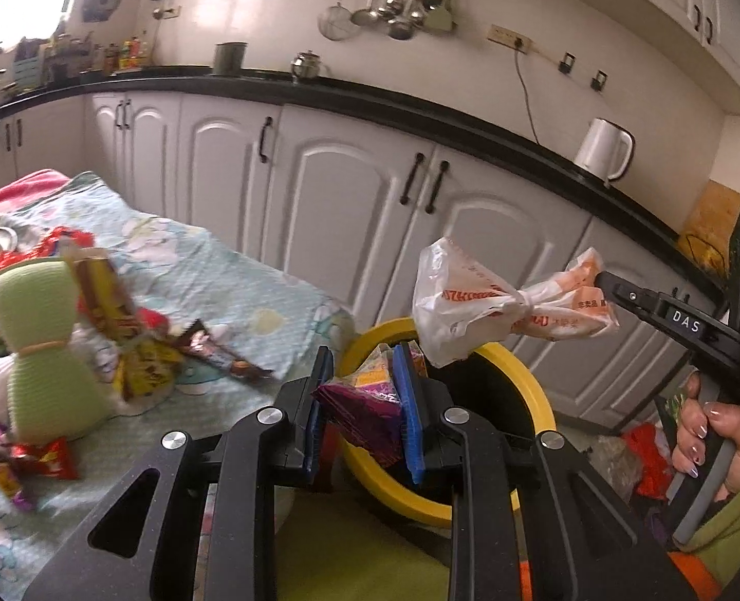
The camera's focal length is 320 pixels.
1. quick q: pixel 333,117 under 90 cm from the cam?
yes
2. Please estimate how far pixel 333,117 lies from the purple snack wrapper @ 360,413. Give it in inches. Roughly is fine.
28 in
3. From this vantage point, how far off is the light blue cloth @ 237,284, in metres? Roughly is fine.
0.30 m
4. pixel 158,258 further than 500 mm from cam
no
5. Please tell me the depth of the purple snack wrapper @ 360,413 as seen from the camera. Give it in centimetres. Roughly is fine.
9 cm
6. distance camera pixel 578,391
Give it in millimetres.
827 mm
